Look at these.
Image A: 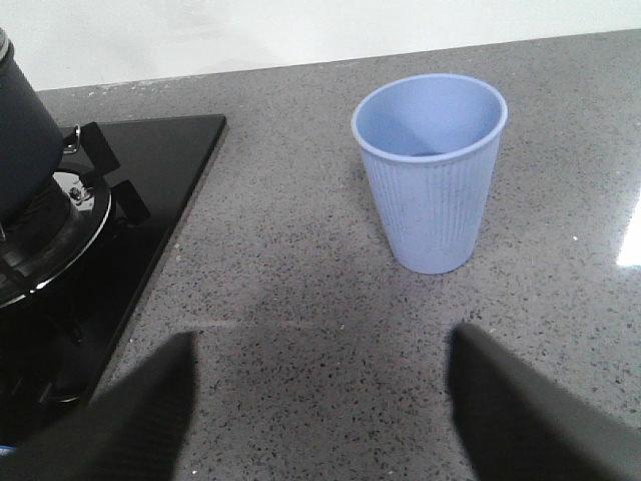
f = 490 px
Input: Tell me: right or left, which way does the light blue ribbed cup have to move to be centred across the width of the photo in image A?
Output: left
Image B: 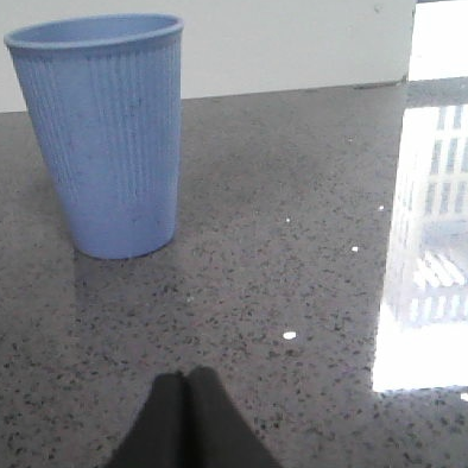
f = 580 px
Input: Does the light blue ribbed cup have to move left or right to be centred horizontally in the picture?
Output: right
